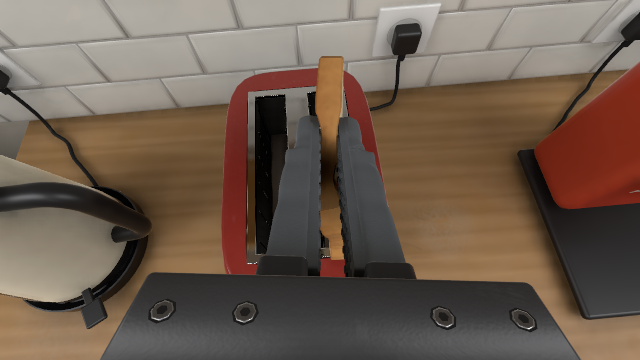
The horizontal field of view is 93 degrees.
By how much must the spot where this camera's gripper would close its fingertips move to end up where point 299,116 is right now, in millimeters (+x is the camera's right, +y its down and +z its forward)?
(-25, -39, 150)

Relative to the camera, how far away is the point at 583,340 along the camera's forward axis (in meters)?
0.395

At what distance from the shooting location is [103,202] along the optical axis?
0.310 meters

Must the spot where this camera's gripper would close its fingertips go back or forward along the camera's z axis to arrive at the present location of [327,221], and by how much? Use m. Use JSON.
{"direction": "back", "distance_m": 0.029}

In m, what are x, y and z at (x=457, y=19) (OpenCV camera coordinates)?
(0.196, -0.229, 0.435)

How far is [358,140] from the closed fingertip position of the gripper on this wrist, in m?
0.031

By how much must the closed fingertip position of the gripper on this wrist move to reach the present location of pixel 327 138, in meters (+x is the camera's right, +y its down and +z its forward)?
(-0.001, 0.007, -0.022)

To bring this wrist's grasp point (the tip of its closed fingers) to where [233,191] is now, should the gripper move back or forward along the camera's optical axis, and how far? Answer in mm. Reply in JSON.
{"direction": "forward", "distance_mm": 119}

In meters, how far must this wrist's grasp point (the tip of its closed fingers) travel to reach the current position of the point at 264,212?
0.177

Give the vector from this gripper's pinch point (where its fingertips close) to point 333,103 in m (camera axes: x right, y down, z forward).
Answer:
(0.002, -0.011, -0.016)

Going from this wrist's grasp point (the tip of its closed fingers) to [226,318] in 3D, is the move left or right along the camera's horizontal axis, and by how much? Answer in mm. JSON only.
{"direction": "left", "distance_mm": 21}

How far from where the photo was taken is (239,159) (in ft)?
0.978

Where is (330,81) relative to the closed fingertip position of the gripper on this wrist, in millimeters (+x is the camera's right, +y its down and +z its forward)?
(1, -23, -11)

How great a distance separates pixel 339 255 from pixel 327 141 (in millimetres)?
96

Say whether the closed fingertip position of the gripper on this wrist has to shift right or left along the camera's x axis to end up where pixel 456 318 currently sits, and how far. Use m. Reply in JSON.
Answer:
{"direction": "right", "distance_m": 0.021}

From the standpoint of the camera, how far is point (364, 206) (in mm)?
99

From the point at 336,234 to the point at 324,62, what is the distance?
8.9 cm

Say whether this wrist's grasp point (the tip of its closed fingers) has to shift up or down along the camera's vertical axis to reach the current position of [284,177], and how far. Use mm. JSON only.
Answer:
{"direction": "down", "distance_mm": 26}

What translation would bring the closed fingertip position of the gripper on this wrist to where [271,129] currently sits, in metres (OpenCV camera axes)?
(-0.066, -0.037, 0.220)
